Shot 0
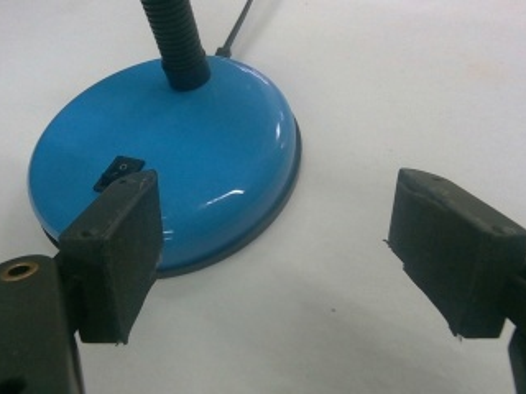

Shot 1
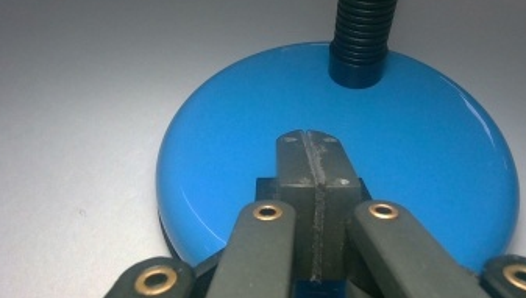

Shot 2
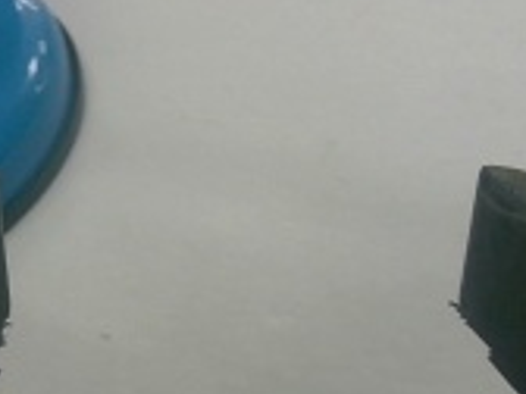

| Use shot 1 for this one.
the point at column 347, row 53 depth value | 13.7 cm. |
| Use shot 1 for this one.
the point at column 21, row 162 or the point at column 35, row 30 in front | The point at column 21, row 162. |
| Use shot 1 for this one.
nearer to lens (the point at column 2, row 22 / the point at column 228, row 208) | The point at column 228, row 208. |
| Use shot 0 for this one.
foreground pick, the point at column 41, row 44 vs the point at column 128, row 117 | The point at column 128, row 117. |
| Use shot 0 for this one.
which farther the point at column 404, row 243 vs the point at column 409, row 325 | The point at column 409, row 325. |
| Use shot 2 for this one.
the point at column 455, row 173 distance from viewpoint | 19.1 cm. |
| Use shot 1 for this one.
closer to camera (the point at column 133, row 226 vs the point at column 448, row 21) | The point at column 133, row 226. |
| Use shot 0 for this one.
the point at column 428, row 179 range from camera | 9.3 cm. |
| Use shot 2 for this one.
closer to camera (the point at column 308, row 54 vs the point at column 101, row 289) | The point at column 101, row 289. |
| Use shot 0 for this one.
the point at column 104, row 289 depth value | 6.9 cm. |
